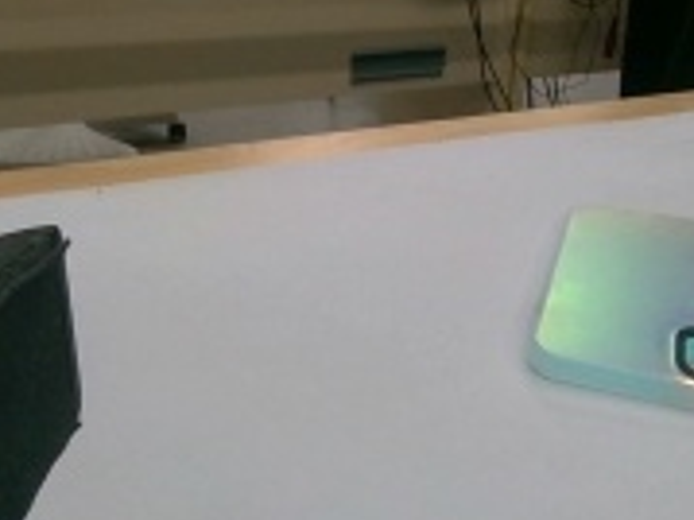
Point (x=257, y=48) or point (x=672, y=409): which one is farther away from the camera?
(a) point (x=257, y=48) (b) point (x=672, y=409)
a
Given point (x=432, y=428) and point (x=284, y=230), return the one closer to the camera.
(a) point (x=432, y=428) (b) point (x=284, y=230)
a
Could you check which is nearer to the camera, point (x=354, y=487) or point (x=455, y=157)?
(a) point (x=455, y=157) (b) point (x=354, y=487)
b
Checking: how far is point (x=637, y=102) from my camera right now?
(a) 69.1cm (b) 137.8cm
a
Please give distance of point (x=257, y=48) from point (x=637, y=102).
(a) 97.4cm (b) 60.4cm (c) 37.5cm (d) 23.2cm
a
